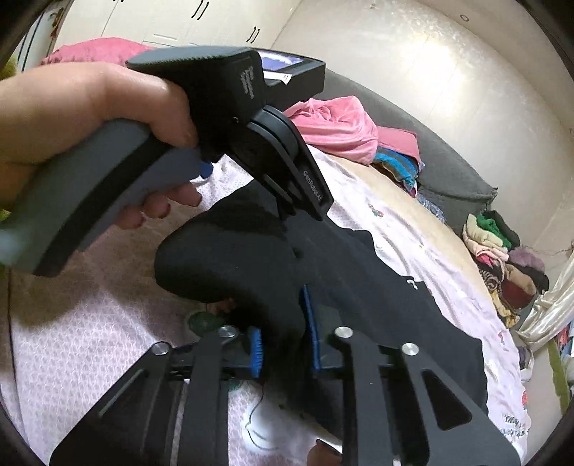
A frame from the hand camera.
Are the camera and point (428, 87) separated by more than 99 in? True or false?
false
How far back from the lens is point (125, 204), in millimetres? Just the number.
84
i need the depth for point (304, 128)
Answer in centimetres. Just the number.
77.0
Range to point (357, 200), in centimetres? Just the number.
43.6
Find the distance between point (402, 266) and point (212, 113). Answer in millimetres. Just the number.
350
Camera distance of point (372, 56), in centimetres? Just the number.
155.9
